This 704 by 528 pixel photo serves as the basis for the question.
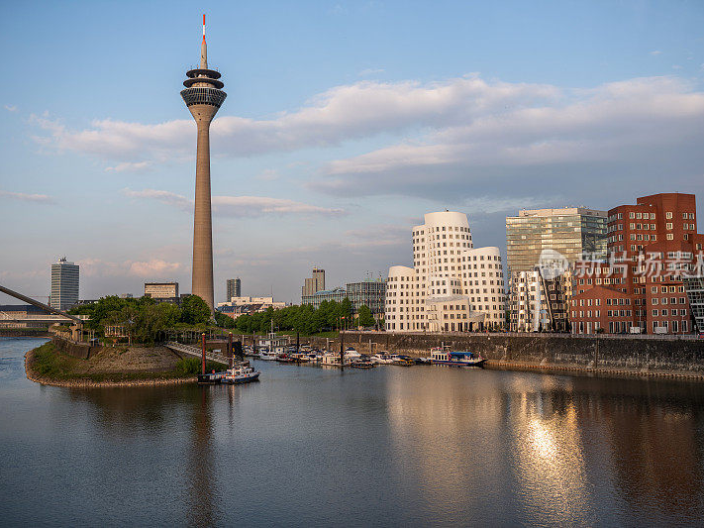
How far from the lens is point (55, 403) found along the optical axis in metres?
78.9

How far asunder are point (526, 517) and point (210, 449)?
97.3 feet

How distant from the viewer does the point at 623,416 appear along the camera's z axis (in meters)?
65.7

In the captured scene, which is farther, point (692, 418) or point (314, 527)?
point (692, 418)

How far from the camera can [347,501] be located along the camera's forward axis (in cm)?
4120

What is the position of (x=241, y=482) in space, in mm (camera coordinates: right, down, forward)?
(-8332, 16469, 45399)

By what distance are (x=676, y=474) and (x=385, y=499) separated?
22609 mm

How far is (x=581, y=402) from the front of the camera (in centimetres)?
7562

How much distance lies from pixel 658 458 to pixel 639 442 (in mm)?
5246

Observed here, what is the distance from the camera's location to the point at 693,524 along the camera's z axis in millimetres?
36109

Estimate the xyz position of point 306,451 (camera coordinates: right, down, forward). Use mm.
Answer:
(-4097, 16887, 54326)

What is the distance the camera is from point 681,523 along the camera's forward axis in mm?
36246

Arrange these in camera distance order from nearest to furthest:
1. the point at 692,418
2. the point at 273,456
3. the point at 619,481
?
the point at 619,481 → the point at 273,456 → the point at 692,418

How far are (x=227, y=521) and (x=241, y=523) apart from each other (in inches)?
37.6

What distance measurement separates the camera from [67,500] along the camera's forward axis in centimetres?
4207

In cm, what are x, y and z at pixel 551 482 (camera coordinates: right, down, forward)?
(1471, 1617, 4418)

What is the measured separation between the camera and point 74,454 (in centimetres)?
5362

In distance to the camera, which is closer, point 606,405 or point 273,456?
point 273,456

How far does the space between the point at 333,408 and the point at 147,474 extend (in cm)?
3161

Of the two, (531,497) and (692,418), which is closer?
(531,497)

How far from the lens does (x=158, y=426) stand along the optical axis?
210ft

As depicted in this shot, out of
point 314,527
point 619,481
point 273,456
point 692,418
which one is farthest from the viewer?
point 692,418

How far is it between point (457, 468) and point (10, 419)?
5135 centimetres
